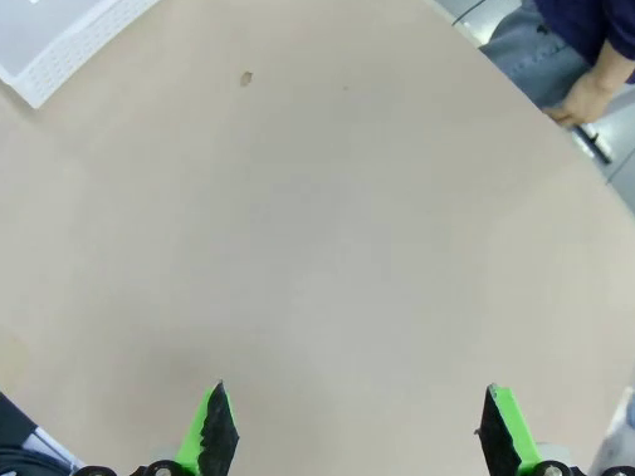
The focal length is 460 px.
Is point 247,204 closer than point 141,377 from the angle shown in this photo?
No

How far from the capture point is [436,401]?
40.5cm

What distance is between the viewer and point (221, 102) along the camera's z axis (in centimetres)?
40.0

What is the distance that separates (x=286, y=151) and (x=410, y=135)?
131 millimetres

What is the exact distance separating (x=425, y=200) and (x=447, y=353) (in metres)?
0.151

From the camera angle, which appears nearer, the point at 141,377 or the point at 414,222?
the point at 141,377

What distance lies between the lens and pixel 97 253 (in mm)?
348

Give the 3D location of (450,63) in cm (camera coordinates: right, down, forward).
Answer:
(14.9, -20.2, 48.2)

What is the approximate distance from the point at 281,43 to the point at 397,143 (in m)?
0.155

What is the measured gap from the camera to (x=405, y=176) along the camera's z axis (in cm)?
43.8

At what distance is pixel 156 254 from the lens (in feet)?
1.185

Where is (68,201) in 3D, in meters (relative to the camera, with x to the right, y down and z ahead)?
(-0.211, -0.033, 0.347)

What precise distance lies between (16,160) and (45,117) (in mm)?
46

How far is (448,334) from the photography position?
16.56 inches

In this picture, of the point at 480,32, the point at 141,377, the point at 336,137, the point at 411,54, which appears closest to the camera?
the point at 141,377

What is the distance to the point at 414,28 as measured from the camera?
1.567 ft

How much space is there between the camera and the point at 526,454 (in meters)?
0.091

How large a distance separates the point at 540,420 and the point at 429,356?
167 mm

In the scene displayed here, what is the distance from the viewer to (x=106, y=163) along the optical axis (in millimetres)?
362

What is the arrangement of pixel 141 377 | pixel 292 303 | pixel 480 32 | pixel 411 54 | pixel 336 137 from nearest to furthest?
pixel 141 377, pixel 292 303, pixel 336 137, pixel 411 54, pixel 480 32

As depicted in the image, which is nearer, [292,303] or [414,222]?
[292,303]

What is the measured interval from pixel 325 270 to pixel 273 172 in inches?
3.85

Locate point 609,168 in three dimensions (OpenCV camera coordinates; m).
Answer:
(1.289, -0.325, 1.731)
